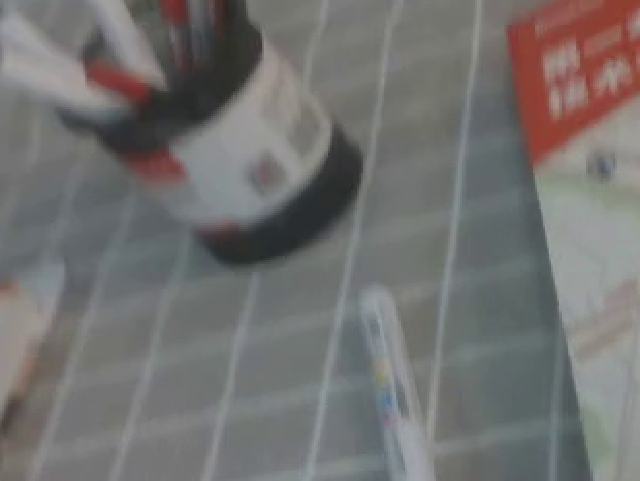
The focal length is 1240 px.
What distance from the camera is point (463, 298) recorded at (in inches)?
18.19

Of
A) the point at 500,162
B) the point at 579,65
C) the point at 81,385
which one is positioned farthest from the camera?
the point at 81,385

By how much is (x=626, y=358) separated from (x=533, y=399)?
6.2cm

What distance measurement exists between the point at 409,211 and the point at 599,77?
10.4 cm

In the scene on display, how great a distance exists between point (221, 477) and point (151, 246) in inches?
6.59

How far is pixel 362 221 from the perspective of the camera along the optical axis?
529 mm

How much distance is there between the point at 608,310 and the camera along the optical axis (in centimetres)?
37.0

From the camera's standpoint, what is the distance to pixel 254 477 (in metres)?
0.459

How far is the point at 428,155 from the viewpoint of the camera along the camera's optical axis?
0.536 m

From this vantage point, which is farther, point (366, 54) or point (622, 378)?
point (366, 54)

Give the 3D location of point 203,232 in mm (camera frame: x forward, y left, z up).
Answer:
(535, 49, 3)

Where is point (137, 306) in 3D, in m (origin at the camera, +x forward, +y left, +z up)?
(0.578, 0.083, -0.031)

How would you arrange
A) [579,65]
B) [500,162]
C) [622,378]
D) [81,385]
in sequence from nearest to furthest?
[622,378] → [579,65] → [500,162] → [81,385]

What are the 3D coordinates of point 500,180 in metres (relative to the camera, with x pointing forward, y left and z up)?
(0.497, -0.072, 0.024)

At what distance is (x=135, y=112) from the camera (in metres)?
0.490

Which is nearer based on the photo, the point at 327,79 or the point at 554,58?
the point at 554,58

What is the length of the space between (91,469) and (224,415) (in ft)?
0.213

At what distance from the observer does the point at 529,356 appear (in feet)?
1.389

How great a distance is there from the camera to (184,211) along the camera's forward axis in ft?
1.731

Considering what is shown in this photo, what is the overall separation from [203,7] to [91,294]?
16.4 centimetres

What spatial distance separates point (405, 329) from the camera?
468 millimetres

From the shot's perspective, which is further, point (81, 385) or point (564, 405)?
point (81, 385)

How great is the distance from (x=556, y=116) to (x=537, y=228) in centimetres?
4.4
